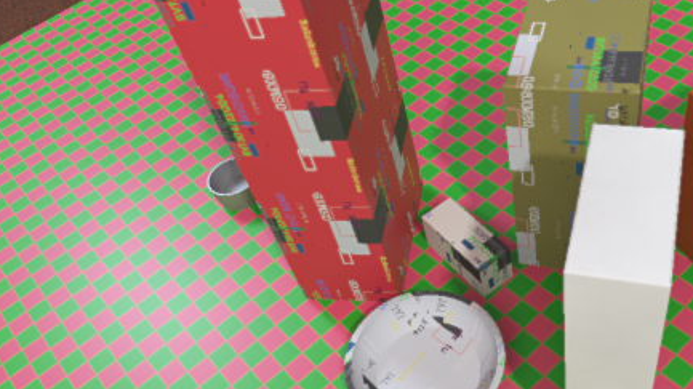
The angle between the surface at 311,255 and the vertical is 0 deg.
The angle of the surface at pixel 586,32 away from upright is 90 deg.
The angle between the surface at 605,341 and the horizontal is 90 deg.
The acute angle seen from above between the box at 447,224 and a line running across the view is 57 deg.
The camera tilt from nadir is 45 deg.
